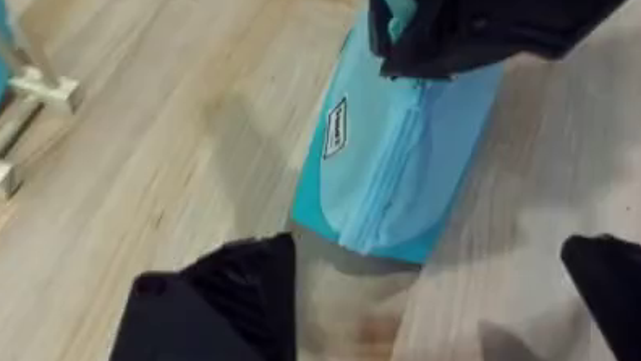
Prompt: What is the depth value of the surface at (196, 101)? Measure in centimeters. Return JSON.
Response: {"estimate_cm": 38.1}

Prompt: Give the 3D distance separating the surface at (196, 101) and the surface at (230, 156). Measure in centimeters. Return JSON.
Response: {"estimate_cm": 5.0}

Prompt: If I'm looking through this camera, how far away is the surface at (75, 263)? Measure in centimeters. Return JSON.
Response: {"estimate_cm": 31.9}

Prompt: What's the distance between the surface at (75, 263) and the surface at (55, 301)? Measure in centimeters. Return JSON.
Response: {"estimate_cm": 2.3}

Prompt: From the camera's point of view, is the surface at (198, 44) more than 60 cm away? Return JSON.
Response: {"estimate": false}

